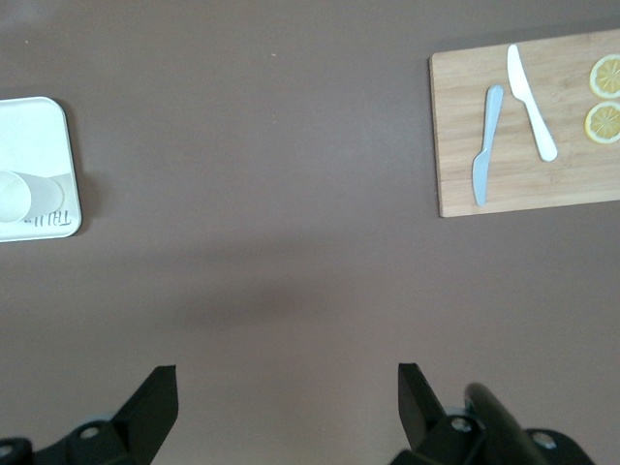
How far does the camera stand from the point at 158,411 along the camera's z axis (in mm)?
131

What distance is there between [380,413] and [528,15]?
2.148ft

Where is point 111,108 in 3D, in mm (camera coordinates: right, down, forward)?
(-313, -196, 581)

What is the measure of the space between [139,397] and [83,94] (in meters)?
0.61

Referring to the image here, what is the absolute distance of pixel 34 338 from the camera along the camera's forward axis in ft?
2.08

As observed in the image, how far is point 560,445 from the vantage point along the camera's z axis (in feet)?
0.30

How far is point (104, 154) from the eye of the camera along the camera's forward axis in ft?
1.94

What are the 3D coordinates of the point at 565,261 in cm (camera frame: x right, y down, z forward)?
(39.5, 4.2, 58.0)

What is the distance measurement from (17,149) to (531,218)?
0.82 m

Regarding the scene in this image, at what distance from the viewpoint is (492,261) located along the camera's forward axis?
58.5 centimetres

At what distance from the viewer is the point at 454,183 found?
0.56 meters

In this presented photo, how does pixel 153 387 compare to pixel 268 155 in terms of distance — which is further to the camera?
pixel 268 155

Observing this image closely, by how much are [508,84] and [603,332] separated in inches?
16.46

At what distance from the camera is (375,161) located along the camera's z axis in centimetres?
57.4

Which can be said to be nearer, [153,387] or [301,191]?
[153,387]

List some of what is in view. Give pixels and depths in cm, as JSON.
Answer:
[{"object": "cutting board", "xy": [524, 122], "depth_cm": 54.6}]

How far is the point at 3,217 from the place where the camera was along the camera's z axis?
1.699 feet

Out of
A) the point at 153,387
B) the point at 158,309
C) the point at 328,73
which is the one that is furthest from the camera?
the point at 158,309
